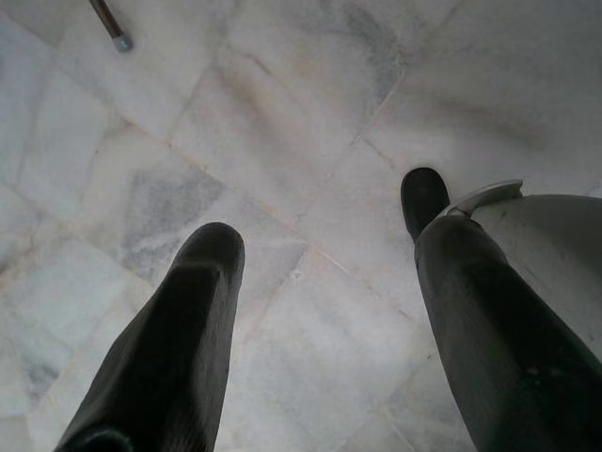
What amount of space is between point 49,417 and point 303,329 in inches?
22.90

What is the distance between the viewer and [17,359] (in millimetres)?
783

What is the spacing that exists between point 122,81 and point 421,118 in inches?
19.55

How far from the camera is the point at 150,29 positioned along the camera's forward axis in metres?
0.630

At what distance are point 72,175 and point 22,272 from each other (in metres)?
0.232

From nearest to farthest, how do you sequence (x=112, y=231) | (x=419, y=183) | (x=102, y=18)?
(x=419, y=183) < (x=102, y=18) < (x=112, y=231)

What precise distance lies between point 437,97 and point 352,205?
203 mm

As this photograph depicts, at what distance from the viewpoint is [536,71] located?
0.537 metres

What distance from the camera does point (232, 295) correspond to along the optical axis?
0.303ft

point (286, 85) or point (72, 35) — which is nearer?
point (286, 85)

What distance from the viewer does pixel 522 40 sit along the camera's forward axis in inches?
21.09

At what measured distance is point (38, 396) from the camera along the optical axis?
78.4 cm

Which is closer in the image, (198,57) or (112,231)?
(198,57)

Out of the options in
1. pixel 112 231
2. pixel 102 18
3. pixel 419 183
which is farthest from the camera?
pixel 112 231

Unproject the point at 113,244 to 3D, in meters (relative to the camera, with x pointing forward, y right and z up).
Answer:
(0.698, -0.347, -0.034)

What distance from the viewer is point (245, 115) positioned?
61.6cm

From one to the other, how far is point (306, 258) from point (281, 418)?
0.291 metres

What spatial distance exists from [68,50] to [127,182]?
249 millimetres

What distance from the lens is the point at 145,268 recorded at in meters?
0.692

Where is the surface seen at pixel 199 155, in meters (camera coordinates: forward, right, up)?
(0.638, -0.172, 0.116)

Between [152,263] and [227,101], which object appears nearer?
[227,101]

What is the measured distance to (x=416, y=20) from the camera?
1.828ft

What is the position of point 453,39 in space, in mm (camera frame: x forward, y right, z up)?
(551, 217, 269)
